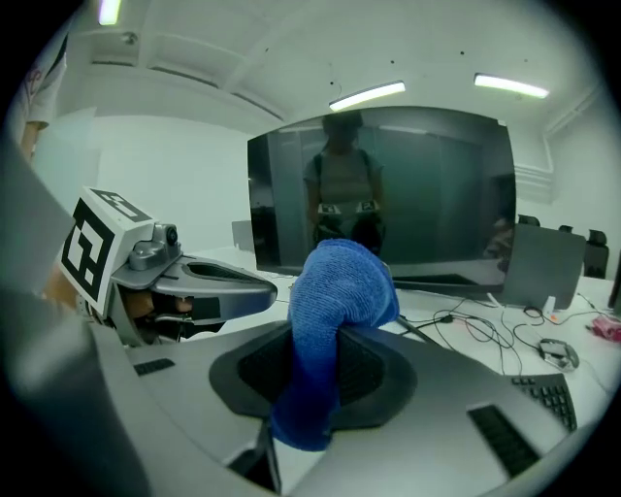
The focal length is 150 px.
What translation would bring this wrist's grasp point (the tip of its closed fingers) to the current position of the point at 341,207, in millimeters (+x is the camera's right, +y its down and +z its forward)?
(62, -137, 174)

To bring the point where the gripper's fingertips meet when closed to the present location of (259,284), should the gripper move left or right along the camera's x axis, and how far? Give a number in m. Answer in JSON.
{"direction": "left", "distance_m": 0.042}

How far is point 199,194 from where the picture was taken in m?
1.574

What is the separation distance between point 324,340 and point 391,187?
26.4 cm

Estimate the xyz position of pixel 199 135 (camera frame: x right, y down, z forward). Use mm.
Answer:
(-1565, -1572, 1393)

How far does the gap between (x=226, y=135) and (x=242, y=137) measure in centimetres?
27.7

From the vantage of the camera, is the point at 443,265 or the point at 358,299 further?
the point at 443,265

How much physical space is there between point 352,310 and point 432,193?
10.27 inches

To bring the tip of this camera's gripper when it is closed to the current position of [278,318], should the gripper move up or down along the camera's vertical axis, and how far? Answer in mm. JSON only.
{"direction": "down", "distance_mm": 121}

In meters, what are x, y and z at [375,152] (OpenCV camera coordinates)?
(0.113, -0.179, 0.229)

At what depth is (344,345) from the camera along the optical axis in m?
0.083

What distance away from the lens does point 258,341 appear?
0.224 feet

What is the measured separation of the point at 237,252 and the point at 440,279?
1180 mm

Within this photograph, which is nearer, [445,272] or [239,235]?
[445,272]

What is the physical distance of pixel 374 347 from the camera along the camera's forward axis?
6.1 centimetres

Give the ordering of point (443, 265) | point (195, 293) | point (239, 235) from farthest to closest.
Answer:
point (239, 235) > point (443, 265) > point (195, 293)

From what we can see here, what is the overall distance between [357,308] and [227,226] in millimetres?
2285

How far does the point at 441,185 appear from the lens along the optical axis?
200mm

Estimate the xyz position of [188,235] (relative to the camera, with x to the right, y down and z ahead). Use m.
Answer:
(-1.585, -0.184, 1.527)

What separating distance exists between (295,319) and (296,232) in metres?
0.259

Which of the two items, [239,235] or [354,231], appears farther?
[239,235]

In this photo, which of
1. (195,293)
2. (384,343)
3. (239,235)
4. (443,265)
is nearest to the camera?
(384,343)

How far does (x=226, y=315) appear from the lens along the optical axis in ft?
0.331

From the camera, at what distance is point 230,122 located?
1736 mm

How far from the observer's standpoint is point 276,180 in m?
0.318

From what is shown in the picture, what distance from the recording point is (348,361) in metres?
0.078

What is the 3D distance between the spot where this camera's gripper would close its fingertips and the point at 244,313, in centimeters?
5.2
